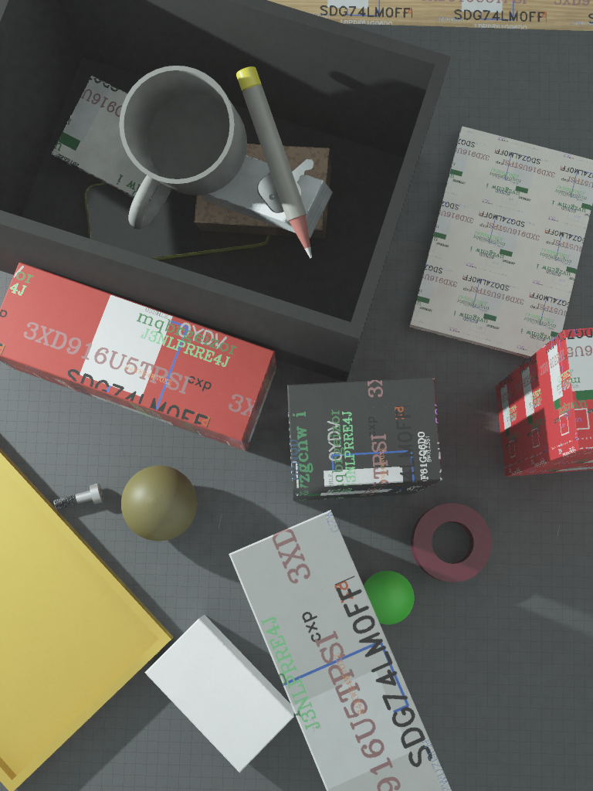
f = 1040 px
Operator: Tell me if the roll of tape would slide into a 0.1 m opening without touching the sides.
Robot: yes
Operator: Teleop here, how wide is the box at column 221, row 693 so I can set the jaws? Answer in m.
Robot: To grasp the box at column 221, row 693, the gripper must open about 0.059 m.
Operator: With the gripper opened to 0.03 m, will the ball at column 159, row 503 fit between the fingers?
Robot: no
